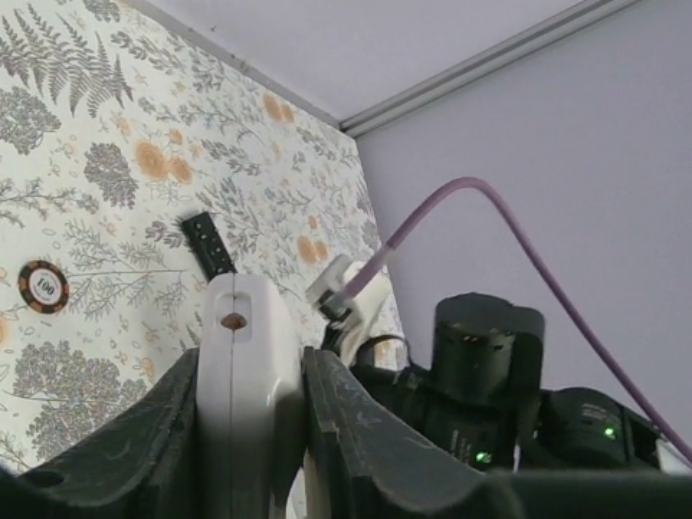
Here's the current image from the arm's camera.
Out of the point at column 275, row 158 and the point at column 335, row 278, closest to the camera is the point at column 335, row 278.
The distance between the lens and the point at column 354, row 309 is 42 cm.
In this photo, of the point at column 258, row 516 and the point at column 88, row 81, the more distant one is the point at column 88, row 81.
Relative to the camera, the point at column 445, row 275 sits at a depth of 99 cm.
The point at column 276, row 337 is at a depth of 12 cm.
The point at column 445, row 275 and the point at column 275, row 158 sit about 35 cm from each other.
